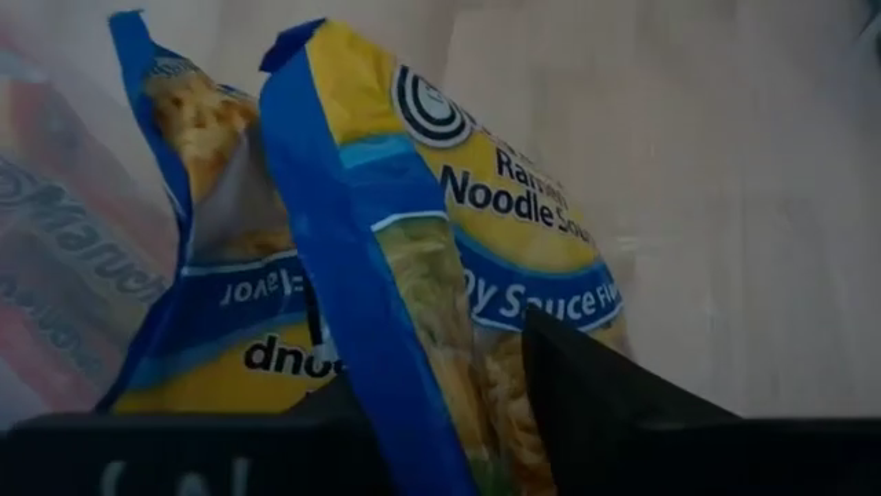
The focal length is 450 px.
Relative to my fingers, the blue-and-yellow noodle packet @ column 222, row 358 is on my left.
